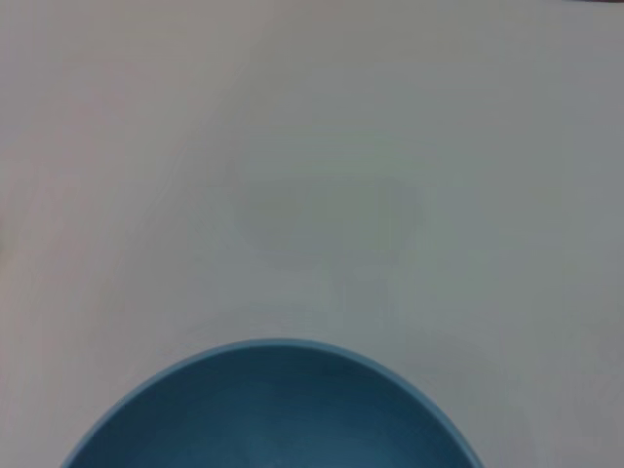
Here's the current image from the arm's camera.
The surface at (344, 235) lies at a distance from the surface at (511, 330) of about 4 inches.
As the crow flies, the surface at (126, 65) to the surface at (603, 168) is 13 inches.
Relative to the camera, the surface at (41, 62) sits at a depth of 17 inches.
Looking through the camera, the surface at (344, 235) is about 13 inches away.
Between the surface at (126, 65) and the surface at (458, 224), the greater distance from the camera belongs to the surface at (126, 65).
How much farther the surface at (603, 168) is than the surface at (511, 330) from the camera: 2 inches.
In the real scene, the surface at (95, 316) and the surface at (41, 62) are separated by 9 inches, point to point.
